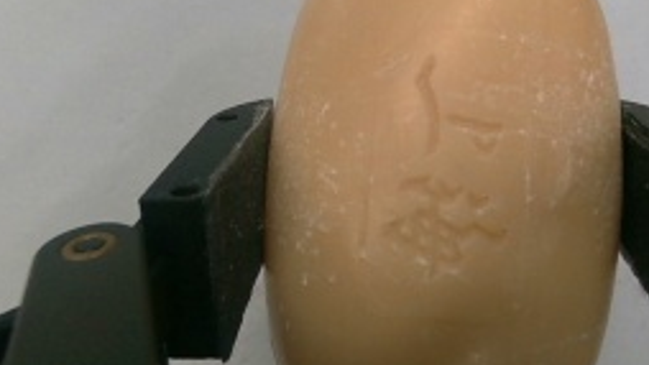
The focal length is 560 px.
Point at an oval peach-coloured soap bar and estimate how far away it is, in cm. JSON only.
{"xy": [445, 159], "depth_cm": 7.6}
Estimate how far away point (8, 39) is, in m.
0.154
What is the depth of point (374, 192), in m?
0.076
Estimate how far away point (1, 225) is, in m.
0.144
